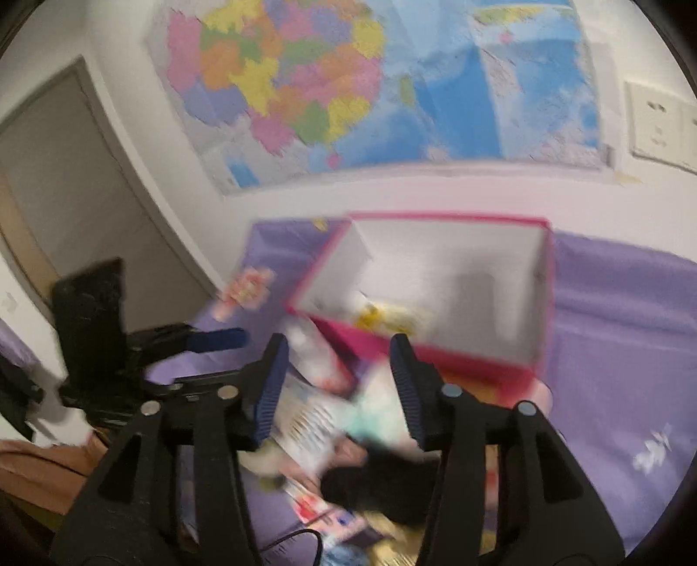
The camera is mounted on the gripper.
Which is at less depth: the coloured map at x=370, y=86 or the surface at x=227, y=414?
Answer:
surface at x=227, y=414
In terms of distance from the camera, by what margin does the surface at x=451, y=177 exceed the surface at x=494, y=324 in m? Number only.
Answer:
0.053
How much farther than the surface at x=309, y=439 is the surface at x=431, y=328 from the camera in m? Number only.
Answer:
0.091
Assess if the surface at x=304, y=186 is at a larger distance from the camera than the surface at x=375, y=253. Return a boolean.
Answer:
true
